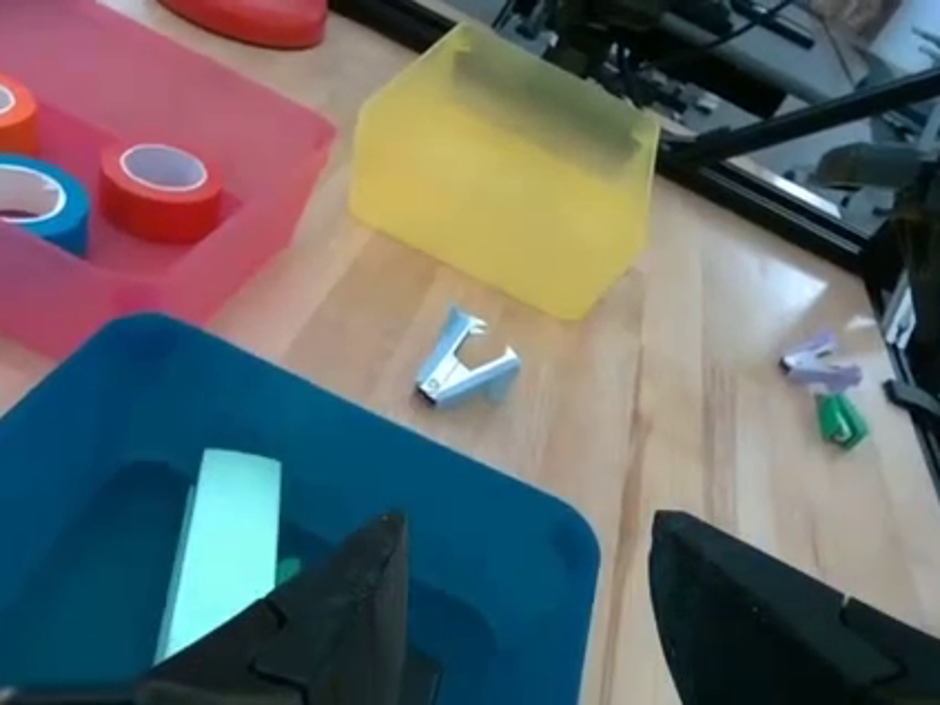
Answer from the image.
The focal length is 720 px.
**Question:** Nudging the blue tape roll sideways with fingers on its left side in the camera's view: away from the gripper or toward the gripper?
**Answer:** toward the gripper

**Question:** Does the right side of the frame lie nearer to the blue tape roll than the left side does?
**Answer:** no

